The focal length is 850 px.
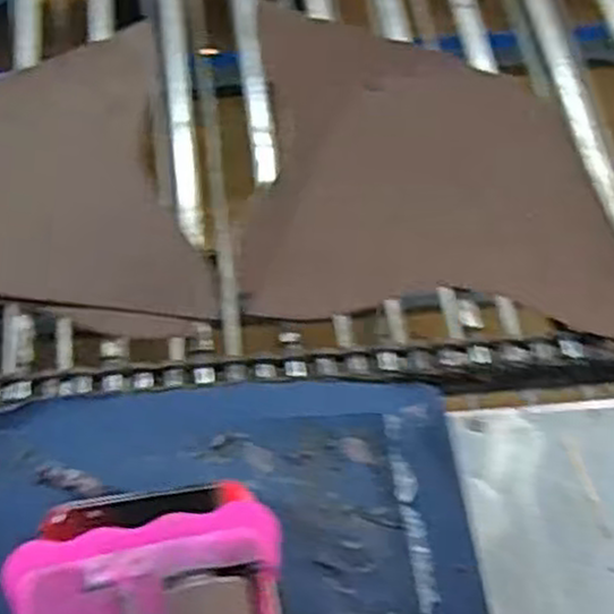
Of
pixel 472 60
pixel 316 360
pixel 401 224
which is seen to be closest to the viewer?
pixel 316 360

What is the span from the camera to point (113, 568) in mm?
321

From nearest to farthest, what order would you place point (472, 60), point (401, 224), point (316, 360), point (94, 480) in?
1. point (94, 480)
2. point (316, 360)
3. point (401, 224)
4. point (472, 60)

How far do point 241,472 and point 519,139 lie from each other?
1.057ft

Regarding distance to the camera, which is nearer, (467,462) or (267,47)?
(467,462)

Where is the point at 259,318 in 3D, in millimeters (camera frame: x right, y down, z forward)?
(-31, 8, 537)

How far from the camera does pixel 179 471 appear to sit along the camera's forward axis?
1.537 feet

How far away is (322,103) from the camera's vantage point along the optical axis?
0.630m

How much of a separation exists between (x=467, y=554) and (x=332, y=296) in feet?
0.576

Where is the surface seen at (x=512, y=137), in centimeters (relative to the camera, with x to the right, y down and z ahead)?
(14.2, -12.0, 63.2)

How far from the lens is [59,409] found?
48.9cm

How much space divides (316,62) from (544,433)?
0.319 meters

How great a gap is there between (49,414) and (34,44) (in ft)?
1.072

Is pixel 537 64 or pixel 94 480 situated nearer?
pixel 94 480

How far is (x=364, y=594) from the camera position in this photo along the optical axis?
0.451 metres

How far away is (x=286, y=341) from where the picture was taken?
0.539 metres

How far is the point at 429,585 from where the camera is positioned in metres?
0.459

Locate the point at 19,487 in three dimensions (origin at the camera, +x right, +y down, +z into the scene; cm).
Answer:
(-16.1, 10.2, 45.9)

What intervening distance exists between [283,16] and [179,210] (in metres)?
0.191

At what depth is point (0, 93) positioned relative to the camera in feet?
1.999

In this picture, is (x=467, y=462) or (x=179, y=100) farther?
(x=179, y=100)

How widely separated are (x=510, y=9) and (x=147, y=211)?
33.2 cm

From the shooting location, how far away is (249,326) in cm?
53.5
